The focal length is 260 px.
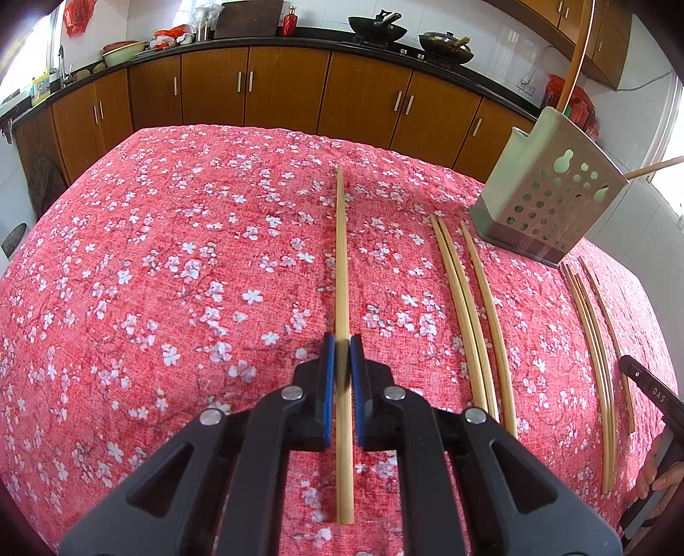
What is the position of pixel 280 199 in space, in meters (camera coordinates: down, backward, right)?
(-0.063, -0.198, -0.048)

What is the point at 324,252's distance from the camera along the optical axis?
17.1cm

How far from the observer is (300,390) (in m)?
0.077

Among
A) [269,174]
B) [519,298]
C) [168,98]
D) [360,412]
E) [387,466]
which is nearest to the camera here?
[360,412]

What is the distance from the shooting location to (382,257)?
180 mm

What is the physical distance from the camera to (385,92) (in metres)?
0.993

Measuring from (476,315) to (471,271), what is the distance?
1.95 inches

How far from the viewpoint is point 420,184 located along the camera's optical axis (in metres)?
0.262

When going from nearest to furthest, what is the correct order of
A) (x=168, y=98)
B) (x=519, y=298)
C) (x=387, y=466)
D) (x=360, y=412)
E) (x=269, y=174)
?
(x=360, y=412) < (x=387, y=466) < (x=519, y=298) < (x=269, y=174) < (x=168, y=98)

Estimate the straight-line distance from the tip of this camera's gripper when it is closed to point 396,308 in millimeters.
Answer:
44

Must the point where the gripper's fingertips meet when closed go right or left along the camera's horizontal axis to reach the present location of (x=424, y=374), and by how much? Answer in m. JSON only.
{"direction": "right", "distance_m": 0.045}

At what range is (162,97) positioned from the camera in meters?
0.909

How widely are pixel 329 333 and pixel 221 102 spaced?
1.404m

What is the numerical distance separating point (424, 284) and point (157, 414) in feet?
0.573

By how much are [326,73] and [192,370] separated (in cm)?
127.9

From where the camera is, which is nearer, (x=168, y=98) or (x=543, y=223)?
(x=543, y=223)

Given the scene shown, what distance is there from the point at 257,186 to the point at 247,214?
0.040 meters

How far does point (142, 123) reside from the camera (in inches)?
39.63

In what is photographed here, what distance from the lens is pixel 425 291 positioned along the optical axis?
0.168 metres

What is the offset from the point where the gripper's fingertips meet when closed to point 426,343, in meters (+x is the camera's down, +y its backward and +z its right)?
(0.002, -0.012, 0.049)

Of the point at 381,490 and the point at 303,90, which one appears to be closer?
the point at 381,490

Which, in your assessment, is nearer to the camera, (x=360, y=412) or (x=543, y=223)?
(x=360, y=412)

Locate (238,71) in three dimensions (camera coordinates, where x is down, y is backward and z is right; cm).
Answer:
(-98.5, -88.1, -48.6)

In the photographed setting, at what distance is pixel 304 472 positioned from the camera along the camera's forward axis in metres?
0.089

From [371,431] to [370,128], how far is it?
135.3 cm

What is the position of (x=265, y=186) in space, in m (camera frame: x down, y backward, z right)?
(-0.078, -0.206, -0.063)

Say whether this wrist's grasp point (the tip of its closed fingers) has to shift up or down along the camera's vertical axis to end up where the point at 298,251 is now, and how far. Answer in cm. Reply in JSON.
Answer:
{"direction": "up", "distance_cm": 5.2}
